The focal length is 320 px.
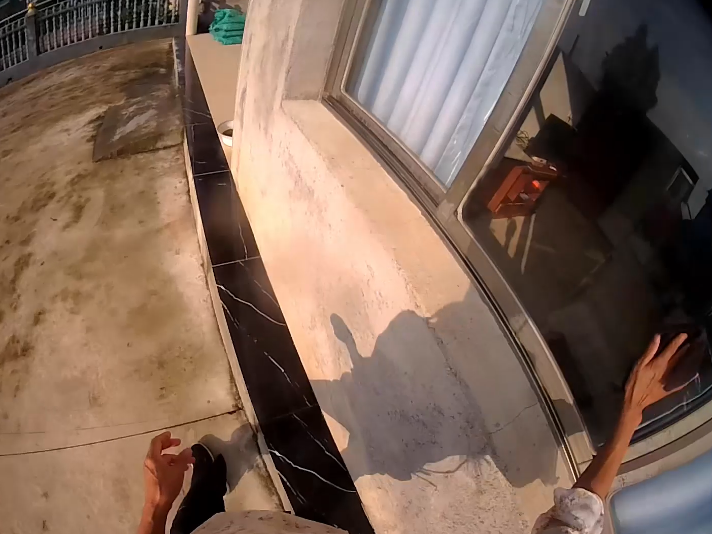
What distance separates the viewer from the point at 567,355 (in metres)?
1.415

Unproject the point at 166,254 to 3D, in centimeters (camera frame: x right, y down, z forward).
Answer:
(-111.7, -8.5, 161.7)

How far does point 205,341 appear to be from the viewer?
138.4 cm

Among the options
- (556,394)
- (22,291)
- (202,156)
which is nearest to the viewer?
(556,394)

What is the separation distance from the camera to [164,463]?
0.320m

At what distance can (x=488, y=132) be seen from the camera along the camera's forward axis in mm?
547

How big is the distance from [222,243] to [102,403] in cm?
106.3

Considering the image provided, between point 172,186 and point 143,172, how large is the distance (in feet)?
1.220

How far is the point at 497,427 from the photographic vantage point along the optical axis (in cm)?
47.7

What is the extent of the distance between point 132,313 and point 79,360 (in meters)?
0.400

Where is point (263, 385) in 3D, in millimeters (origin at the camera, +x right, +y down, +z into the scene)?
(-371, 485, 1177)

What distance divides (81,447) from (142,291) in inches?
36.12

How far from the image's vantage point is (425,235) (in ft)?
2.309

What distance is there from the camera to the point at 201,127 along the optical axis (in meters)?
2.205

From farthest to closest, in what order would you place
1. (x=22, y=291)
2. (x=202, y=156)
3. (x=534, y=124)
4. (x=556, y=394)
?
1. (x=534, y=124)
2. (x=202, y=156)
3. (x=22, y=291)
4. (x=556, y=394)

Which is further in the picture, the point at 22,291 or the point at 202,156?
the point at 202,156

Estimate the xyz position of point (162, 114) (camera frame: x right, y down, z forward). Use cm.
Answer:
(-179.5, -152.8, 235.3)

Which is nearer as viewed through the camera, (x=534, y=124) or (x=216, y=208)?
(x=216, y=208)

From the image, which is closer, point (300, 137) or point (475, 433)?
point (475, 433)

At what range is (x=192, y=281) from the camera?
1.559 m

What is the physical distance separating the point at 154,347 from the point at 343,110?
1338 millimetres

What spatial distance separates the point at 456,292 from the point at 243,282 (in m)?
1.101

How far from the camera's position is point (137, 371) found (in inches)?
45.58
